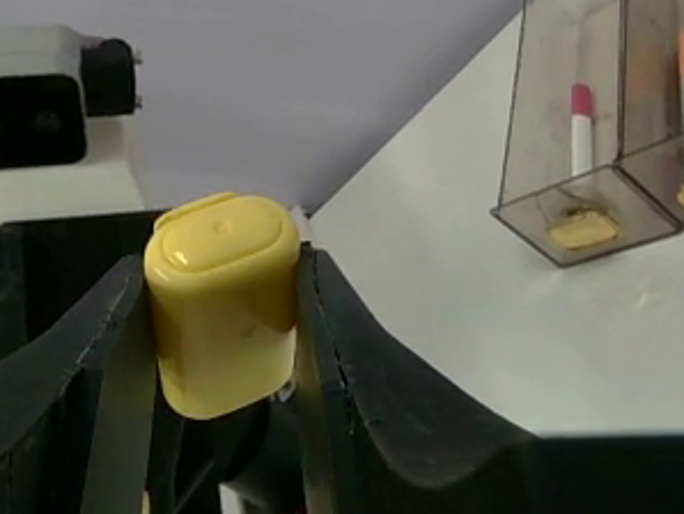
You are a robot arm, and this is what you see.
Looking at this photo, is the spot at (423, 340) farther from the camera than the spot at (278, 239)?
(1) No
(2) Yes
(2)
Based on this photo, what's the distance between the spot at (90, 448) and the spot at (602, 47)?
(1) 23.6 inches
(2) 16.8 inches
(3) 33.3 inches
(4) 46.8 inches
(1)
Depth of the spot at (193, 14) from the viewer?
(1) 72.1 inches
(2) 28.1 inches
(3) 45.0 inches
(2)
